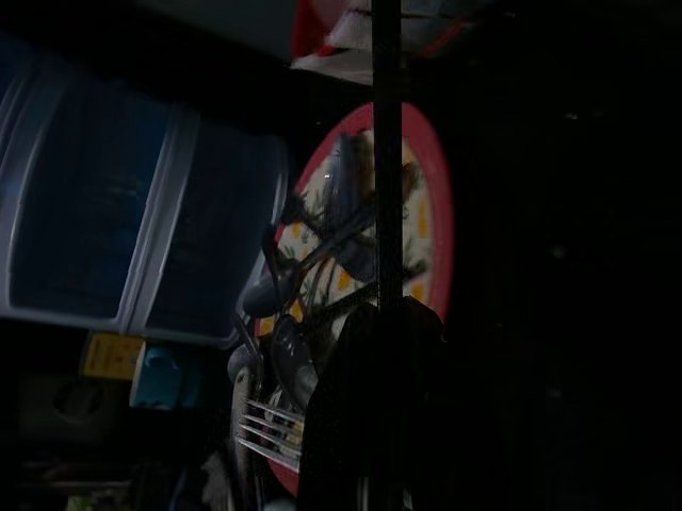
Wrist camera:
Now find how far the red-rimmed plate @ column 436, row 229 is from the point at column 356, row 78.
=> 90 mm
How much more remote from the camera is the point at column 356, row 78 than the red-rimmed plate @ column 436, row 229?
=> 40 mm
Judging from the image, how far is the point at column 53, row 407 from the point at column 21, row 71?
=> 452 mm
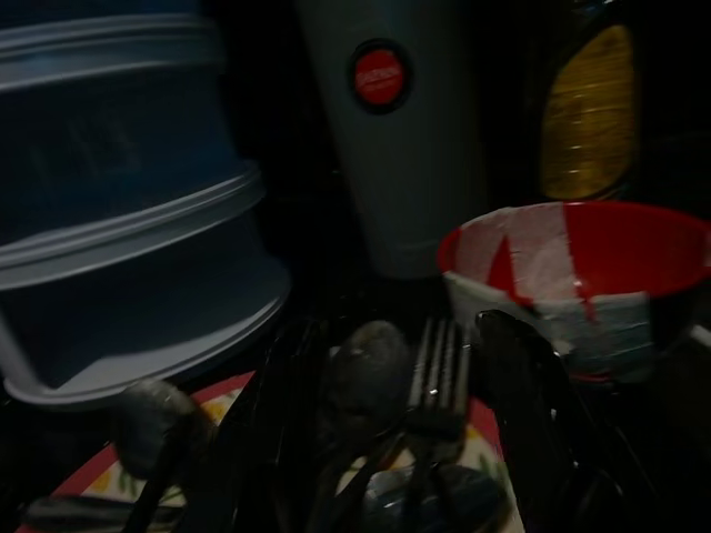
Now find how far the point at column 434, row 103 is from the fork @ column 439, row 371.
=> 199 mm
How much more remote from the camera is the point at column 68, row 275 than the fork @ column 439, row 371?
=> 51 mm
Judging from the image, how far is the point at column 592, row 148 from the point at column 467, row 174?
=> 129 mm
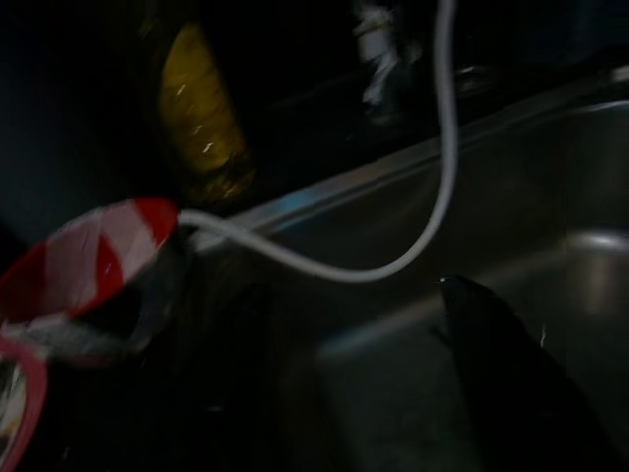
Now find how far the point at column 182, row 153 is from the bowl @ column 84, row 262.
=> 162 mm
Judging from the image, how far is the point at column 318, row 372 from the point at column 246, row 246?
=> 187 mm
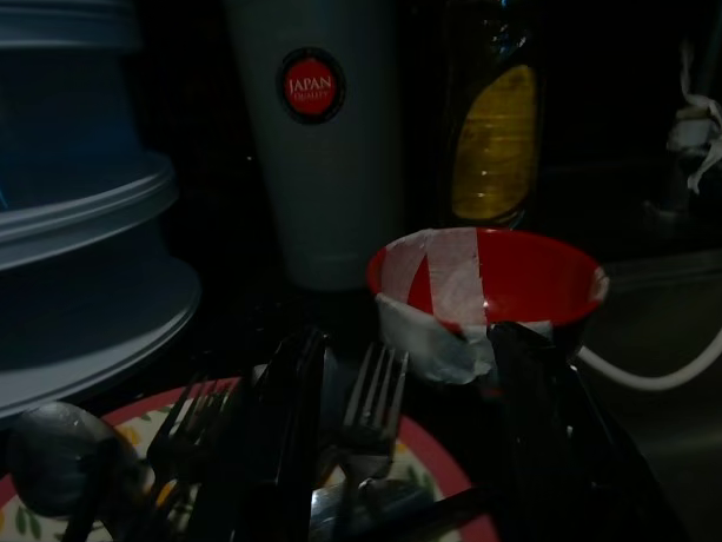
Now find how far the forks @ column 370, row 400 is from the spoon @ column 52, row 457.
=> 144 mm
Judging from the image, how far is the point at column 72, row 358 from the point at column 442, row 186?
=> 332 mm
